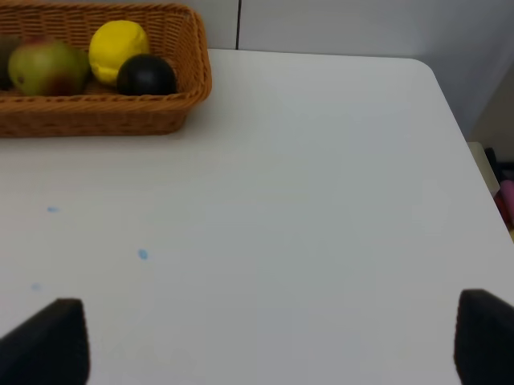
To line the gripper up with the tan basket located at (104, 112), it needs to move 15cm left.
